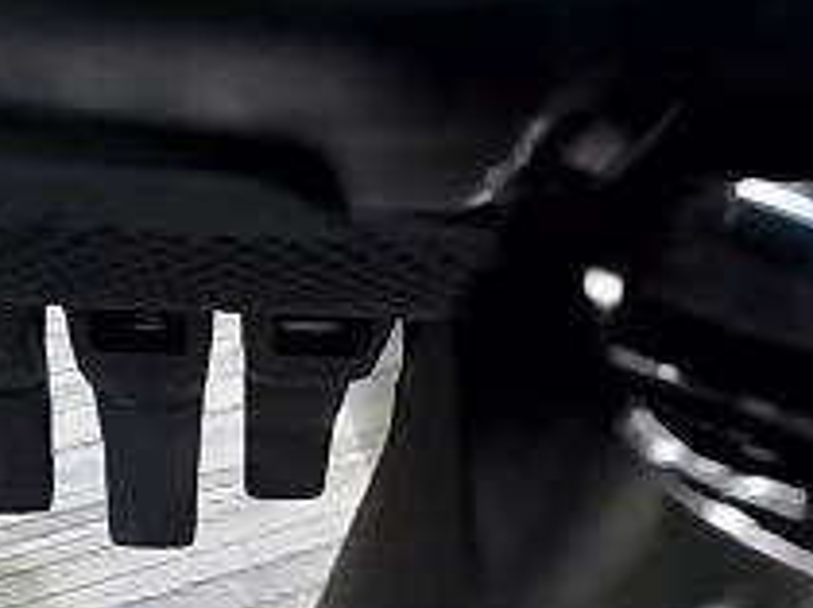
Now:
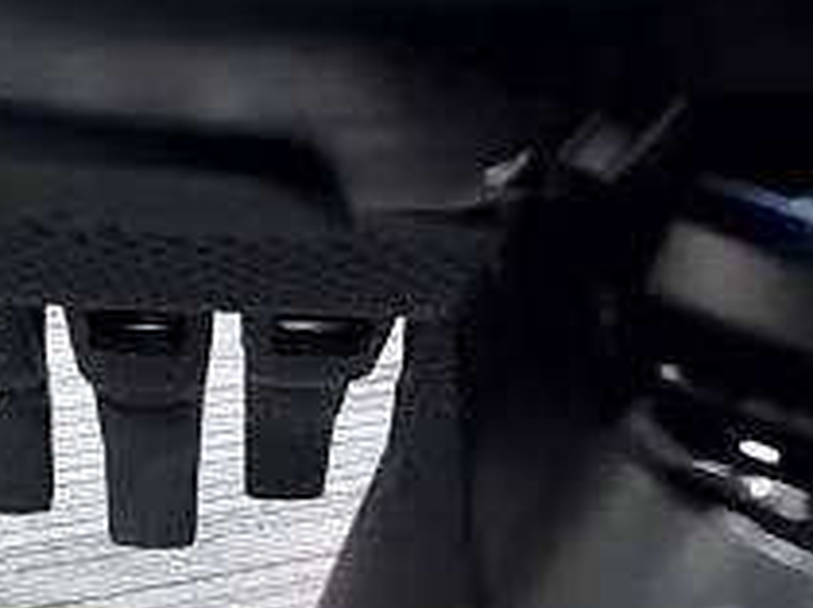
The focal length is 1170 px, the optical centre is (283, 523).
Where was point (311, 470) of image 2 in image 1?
on the gripper
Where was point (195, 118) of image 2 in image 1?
on the gripper
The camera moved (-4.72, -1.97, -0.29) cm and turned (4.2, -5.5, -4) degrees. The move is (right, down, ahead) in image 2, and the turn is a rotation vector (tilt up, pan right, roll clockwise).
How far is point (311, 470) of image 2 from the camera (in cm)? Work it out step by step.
In image 1: it moves with the camera, so can't triangulate
Depth ≈ 16.9 cm
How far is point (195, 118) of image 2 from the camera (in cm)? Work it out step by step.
In image 1: it moves with the camera, so can't triangulate
Depth ≈ 5.6 cm
